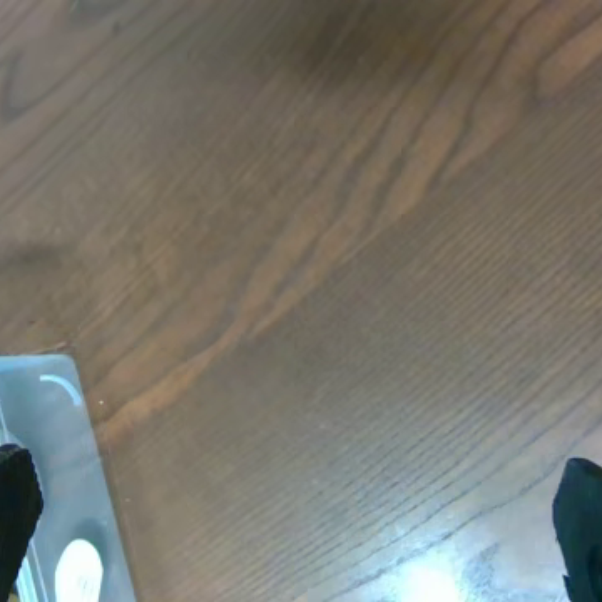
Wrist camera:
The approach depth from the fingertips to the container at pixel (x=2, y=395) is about one hundred eighty-one millimetres.
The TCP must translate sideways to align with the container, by one hundred sixty-three millimetres left.
